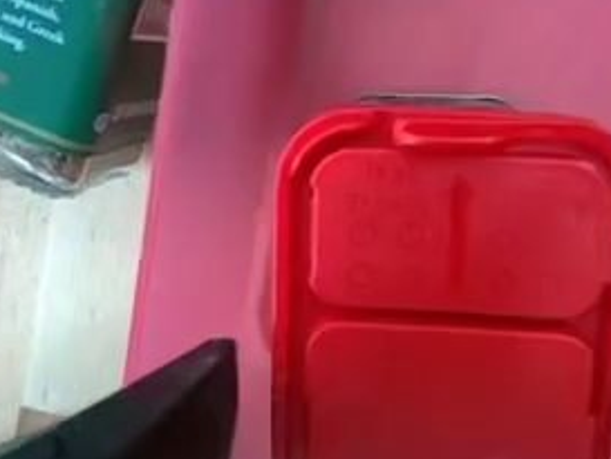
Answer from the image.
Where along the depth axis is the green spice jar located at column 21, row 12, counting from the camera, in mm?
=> 132 mm
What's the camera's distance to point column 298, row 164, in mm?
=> 91 mm
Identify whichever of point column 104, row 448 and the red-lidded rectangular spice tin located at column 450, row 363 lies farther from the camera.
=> the red-lidded rectangular spice tin located at column 450, row 363
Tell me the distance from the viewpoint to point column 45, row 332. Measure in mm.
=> 191 mm
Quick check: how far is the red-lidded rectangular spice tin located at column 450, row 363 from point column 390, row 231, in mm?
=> 19 mm
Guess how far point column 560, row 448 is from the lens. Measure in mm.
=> 94 mm
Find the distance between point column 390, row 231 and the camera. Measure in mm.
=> 91 mm
